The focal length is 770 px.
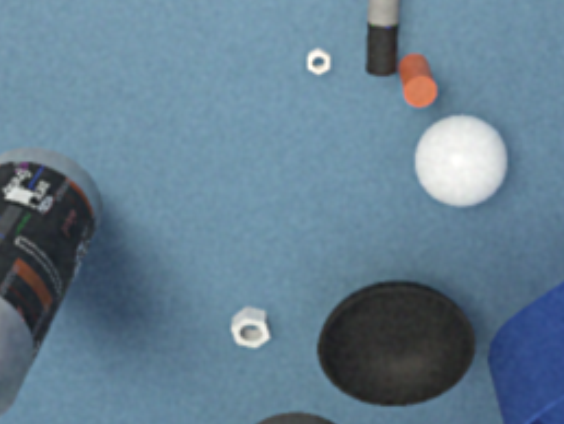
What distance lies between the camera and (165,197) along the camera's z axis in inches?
15.80

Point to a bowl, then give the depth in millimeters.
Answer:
(396, 344), 441 millimeters

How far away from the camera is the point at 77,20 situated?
353 millimetres

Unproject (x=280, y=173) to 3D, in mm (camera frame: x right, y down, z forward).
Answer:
(0, -20, 390)

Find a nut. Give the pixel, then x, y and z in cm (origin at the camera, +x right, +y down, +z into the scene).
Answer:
(313, 55), at (1.5, -7.2, 34.9)

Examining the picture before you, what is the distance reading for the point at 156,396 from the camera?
1.569 ft

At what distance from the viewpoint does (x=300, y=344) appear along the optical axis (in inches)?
17.72

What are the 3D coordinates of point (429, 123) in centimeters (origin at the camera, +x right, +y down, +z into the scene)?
(7.2, -4.3, 37.0)

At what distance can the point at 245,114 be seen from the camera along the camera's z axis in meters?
0.373

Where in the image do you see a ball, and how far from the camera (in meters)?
[462, 160], 0.335 meters

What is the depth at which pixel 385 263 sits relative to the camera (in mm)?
416

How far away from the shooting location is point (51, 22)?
354 mm

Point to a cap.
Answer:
(416,79)

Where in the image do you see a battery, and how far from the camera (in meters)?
(383,16), 0.328 meters

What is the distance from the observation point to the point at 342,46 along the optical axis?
35.2cm
